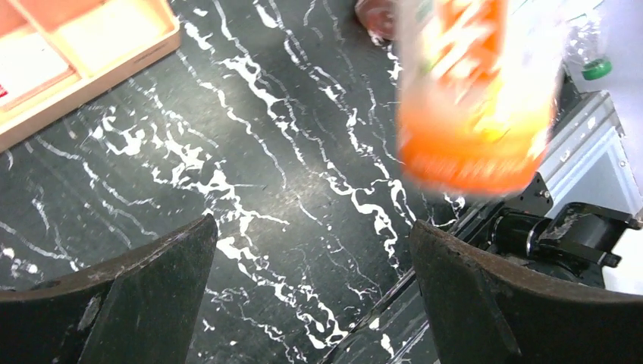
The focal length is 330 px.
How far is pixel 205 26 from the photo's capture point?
0.31 meters

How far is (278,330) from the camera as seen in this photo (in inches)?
14.42

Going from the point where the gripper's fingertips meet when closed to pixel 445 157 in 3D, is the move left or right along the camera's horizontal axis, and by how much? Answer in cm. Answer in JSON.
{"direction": "right", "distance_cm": 5.8}

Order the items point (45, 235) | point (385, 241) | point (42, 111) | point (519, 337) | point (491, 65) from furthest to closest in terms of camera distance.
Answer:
point (385, 241) > point (45, 235) > point (42, 111) > point (491, 65) > point (519, 337)

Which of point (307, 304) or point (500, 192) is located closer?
point (500, 192)

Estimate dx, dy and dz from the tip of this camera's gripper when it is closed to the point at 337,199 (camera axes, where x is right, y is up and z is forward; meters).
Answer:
(0.027, 0.002, 0.228)

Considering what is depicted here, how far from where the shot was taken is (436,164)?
0.475ft

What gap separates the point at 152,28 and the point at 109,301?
0.966ft

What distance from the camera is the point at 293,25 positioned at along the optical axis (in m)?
0.34

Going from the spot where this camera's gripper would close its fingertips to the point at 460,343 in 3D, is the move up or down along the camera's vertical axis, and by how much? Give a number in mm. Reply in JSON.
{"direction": "down", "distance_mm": 28}

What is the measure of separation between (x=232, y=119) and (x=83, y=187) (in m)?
0.15

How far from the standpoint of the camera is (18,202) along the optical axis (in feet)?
0.90

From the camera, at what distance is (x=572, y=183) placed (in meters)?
0.51

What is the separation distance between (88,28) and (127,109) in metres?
0.07

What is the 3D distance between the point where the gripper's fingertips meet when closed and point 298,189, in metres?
0.21

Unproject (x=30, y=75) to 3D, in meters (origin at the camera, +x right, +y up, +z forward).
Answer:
(-0.208, 0.080, 0.237)

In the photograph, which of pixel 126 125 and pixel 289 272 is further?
pixel 289 272

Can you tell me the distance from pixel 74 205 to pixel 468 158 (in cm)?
31.9

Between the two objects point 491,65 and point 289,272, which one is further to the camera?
point 289,272

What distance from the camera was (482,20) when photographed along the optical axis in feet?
0.39

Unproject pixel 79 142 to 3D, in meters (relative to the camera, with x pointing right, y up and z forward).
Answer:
(-0.208, 0.038, 0.286)

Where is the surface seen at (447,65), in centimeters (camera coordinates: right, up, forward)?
(5.2, 4.7, 12.8)

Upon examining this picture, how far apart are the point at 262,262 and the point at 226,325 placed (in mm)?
77

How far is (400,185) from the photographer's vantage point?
1.327 ft

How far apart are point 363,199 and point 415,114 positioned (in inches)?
9.75

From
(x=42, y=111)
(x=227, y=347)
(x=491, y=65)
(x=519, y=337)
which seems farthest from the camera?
(x=227, y=347)

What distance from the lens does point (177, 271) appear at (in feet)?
0.36
